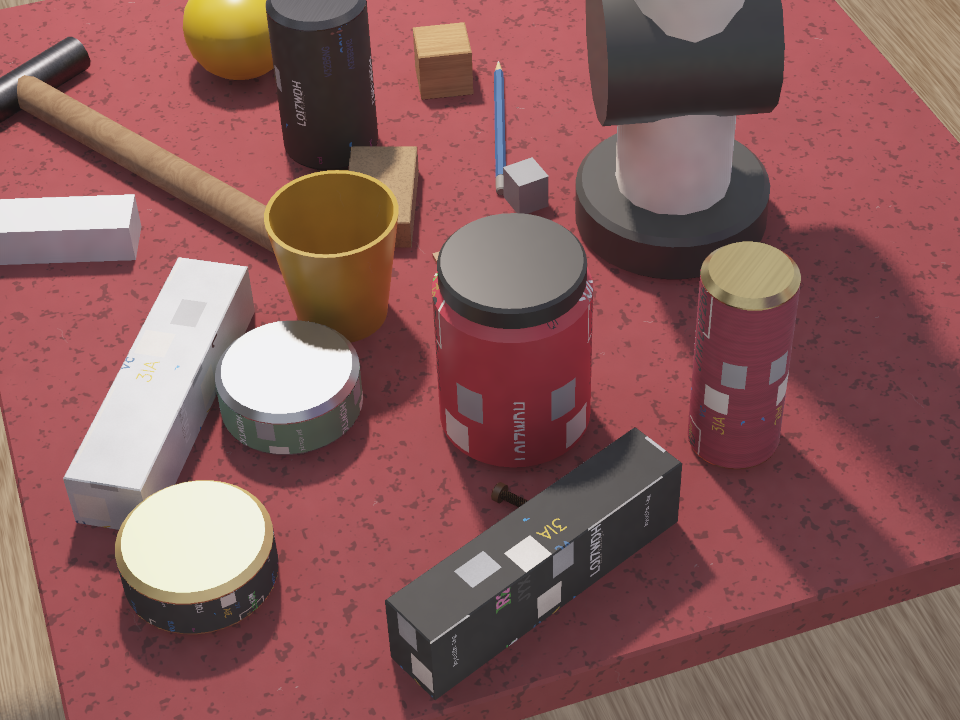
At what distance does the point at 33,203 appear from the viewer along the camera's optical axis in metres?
1.16

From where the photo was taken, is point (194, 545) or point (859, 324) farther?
point (859, 324)

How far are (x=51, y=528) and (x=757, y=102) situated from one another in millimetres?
481

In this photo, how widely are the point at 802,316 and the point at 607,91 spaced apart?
0.635 feet

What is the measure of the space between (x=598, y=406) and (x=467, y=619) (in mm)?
211

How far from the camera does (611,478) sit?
95.2 cm

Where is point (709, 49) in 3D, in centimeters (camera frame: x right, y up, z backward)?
(13.3, 18.0, -103.2)

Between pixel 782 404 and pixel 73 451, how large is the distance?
0.41m

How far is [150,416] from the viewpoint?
1009mm

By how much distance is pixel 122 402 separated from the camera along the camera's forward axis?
1018 mm

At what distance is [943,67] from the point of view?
2.58 meters

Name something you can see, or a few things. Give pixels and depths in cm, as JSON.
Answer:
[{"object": "can", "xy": [323, 79], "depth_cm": 116.5}, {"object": "hammer", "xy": [121, 141], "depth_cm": 121.4}]

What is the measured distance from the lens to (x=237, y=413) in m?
1.02

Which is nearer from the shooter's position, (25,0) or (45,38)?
(45,38)

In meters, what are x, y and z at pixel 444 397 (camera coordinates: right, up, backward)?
(-0.020, -0.021, -1.014)

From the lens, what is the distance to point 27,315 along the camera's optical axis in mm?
1129

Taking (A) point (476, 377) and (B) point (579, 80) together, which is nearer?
(A) point (476, 377)

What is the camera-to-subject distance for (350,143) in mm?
1208
